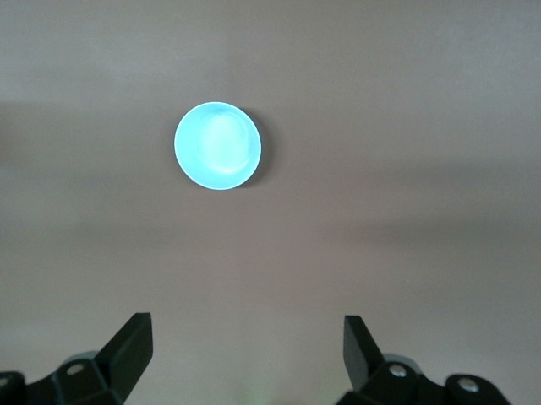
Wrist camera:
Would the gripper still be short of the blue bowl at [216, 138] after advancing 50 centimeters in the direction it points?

No.

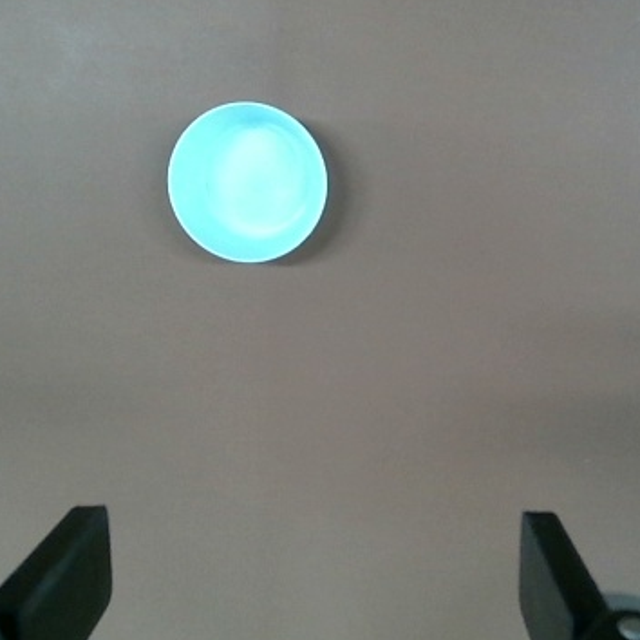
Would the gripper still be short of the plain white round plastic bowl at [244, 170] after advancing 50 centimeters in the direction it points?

No.

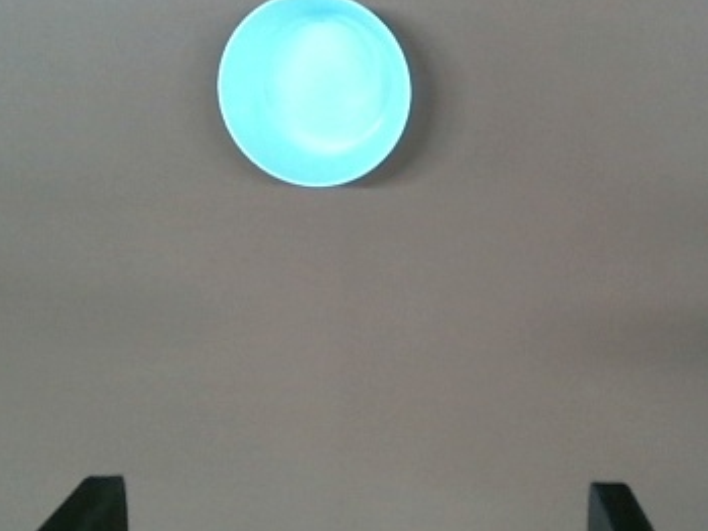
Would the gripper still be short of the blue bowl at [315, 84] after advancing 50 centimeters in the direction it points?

No.

